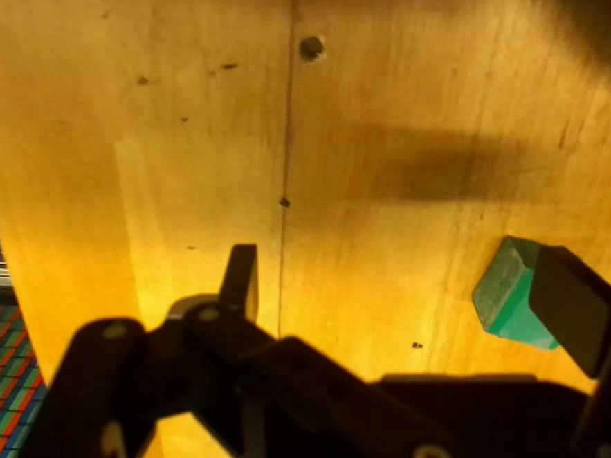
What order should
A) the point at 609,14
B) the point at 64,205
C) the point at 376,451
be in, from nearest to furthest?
the point at 376,451
the point at 609,14
the point at 64,205

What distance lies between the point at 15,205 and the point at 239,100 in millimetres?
138

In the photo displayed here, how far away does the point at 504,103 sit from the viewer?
0.23 m

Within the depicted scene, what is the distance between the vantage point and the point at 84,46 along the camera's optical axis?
0.23 metres

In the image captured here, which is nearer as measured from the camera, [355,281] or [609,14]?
[609,14]

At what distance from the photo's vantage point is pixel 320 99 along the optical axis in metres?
0.23

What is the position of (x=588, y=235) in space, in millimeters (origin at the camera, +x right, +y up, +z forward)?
(143, -3, 256)

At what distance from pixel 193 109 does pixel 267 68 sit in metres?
0.04

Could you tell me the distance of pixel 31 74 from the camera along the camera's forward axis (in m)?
0.23

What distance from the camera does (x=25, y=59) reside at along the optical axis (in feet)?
0.76

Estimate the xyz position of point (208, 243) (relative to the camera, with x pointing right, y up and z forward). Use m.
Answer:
(-0.052, -0.008, 0.271)

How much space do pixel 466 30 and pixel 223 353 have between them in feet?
0.58

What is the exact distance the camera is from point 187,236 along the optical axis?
10.63 inches

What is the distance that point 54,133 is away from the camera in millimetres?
247

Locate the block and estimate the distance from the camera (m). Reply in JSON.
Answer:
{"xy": [515, 313], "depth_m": 0.240}

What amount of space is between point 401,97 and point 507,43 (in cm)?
4.8

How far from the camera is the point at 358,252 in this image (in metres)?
0.27

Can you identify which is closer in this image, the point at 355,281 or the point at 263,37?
the point at 263,37
